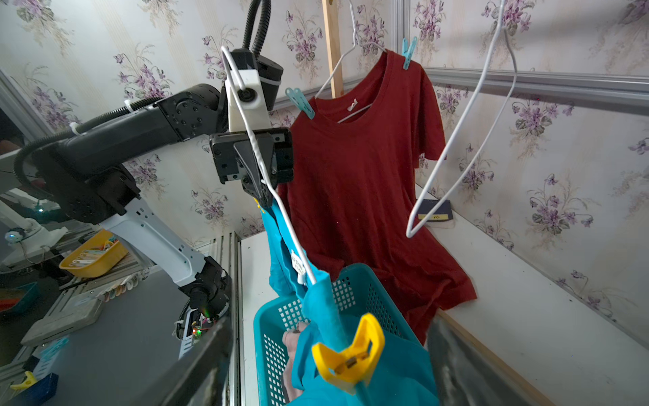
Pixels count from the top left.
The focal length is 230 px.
The red t-shirt at (350, 200) is located 0.39m from the end effector's fingertips.
The up/down move of the end effector in its own frame that lines it up with the yellow clothespin at (357, 358) is 0.01m down.
The yellow clothespin at (357, 358) sits 0.10m from the camera.
